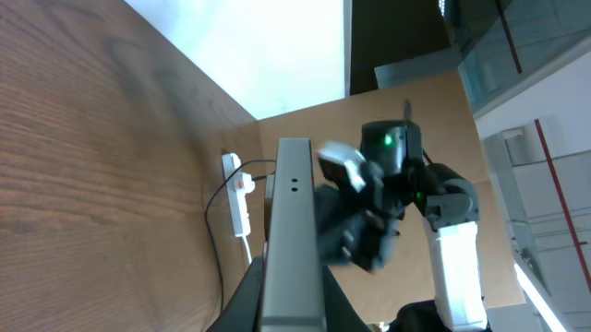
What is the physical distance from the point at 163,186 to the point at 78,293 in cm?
20.8

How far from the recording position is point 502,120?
7.846 ft

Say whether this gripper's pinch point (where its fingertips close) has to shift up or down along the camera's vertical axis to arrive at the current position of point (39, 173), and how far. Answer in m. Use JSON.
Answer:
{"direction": "up", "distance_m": 0.027}

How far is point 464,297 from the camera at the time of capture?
1.296 feet

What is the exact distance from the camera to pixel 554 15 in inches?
92.88

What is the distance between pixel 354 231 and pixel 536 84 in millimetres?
1899

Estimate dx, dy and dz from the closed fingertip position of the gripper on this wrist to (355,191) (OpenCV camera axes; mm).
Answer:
(63, -7, 225)

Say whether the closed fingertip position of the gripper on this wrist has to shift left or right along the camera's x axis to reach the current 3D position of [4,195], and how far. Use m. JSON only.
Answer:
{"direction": "left", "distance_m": 0.246}

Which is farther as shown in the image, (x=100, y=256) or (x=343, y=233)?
(x=100, y=256)

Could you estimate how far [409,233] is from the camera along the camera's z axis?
3.306ft

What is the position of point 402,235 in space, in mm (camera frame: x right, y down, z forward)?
(351, 234, 1012)

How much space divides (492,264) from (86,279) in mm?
1084

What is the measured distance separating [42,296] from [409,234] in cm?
96.4

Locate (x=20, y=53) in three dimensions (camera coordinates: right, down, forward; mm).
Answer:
(-270, -111, 290)

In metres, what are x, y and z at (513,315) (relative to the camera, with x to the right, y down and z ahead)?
(2.035, 1.411, 2.800)

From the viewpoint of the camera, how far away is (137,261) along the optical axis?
1.269 ft

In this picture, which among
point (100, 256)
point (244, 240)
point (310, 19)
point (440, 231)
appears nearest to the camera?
point (100, 256)

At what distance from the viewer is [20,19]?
0.977 ft

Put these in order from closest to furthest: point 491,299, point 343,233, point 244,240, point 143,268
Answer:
point 343,233 < point 143,268 < point 244,240 < point 491,299

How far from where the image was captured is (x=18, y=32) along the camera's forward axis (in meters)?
0.29

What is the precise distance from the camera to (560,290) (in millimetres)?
2617

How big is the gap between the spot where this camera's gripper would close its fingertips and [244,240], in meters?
0.72

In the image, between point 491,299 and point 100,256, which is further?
point 491,299

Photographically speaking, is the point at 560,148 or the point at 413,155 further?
the point at 560,148

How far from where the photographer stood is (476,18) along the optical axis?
2.77 metres

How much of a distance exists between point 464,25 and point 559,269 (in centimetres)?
241.2

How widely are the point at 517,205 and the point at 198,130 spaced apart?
317.1cm
